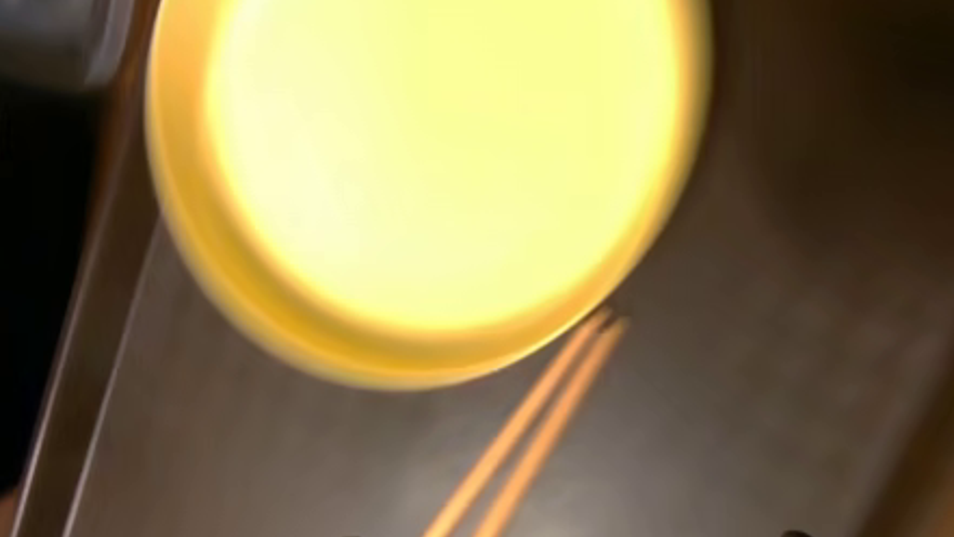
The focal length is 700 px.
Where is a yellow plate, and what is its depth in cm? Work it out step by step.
Position in the image: (425, 118)
Endpoints: (154, 169), (686, 169)
Size in the image = 686 - 154 = 532 px
Real size ≈ 18.5 cm
Depth = focal length × real size / size in the image = 700 × 18.5 / 532 = 24.3 cm
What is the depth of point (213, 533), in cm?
27.6
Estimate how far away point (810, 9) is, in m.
0.209
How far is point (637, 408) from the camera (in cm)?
23.3
